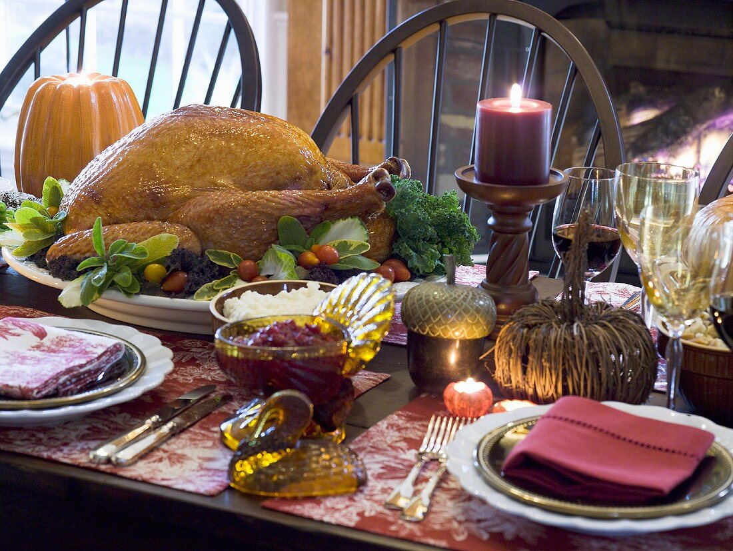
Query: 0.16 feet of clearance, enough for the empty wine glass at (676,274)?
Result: Nope
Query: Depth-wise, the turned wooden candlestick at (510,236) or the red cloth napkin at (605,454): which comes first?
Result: The red cloth napkin is closer to the camera.
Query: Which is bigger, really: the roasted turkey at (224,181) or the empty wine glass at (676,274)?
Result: The roasted turkey is the larger one.
